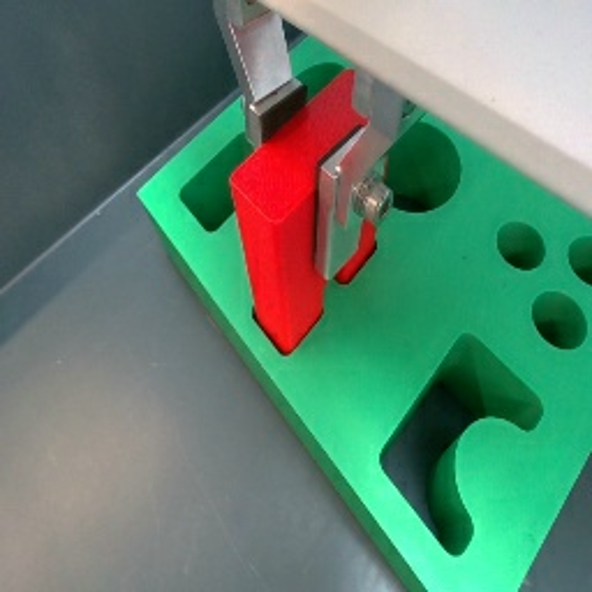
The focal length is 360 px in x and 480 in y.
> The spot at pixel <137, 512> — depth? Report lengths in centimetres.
19.4
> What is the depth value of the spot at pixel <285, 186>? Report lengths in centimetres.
12.2
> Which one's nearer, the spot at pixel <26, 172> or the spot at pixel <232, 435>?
spot at pixel <232, 435>
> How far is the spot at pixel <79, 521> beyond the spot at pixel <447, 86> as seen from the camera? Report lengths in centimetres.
12.8
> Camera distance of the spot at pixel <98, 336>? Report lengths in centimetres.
23.6
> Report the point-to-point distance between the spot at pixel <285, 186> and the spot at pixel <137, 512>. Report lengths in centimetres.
15.8
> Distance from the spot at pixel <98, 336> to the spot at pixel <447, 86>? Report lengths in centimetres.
23.5
